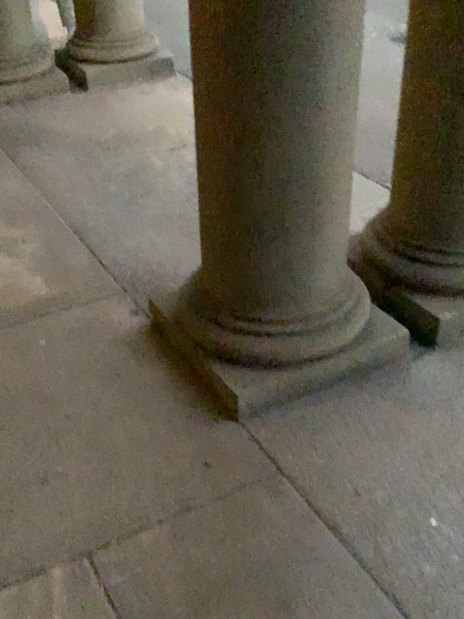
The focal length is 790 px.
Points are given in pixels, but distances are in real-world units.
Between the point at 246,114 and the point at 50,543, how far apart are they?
3.55 feet

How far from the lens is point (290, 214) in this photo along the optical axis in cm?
199

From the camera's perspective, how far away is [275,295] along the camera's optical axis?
2.11 metres

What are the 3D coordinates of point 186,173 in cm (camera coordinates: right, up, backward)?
(-20, 59, -345)

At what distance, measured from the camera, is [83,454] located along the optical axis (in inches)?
78.5

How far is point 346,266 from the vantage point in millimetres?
2347

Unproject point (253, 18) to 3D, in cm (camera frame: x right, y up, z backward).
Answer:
(5, 63, -173)

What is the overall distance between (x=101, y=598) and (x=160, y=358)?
85 cm

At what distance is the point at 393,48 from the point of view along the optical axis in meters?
2.25

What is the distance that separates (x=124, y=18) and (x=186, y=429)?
3212mm

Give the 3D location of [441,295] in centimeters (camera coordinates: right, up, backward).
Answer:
(64, 4, -241)

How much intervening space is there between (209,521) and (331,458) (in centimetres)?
37

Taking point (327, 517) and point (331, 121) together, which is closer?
point (327, 517)

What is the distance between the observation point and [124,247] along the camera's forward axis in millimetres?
2926

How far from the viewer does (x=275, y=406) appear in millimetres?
2139

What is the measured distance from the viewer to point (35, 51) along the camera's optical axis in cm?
445

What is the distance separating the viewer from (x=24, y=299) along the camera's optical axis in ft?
8.63

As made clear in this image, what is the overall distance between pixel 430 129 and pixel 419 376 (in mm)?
706

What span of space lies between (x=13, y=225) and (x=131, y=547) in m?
1.75
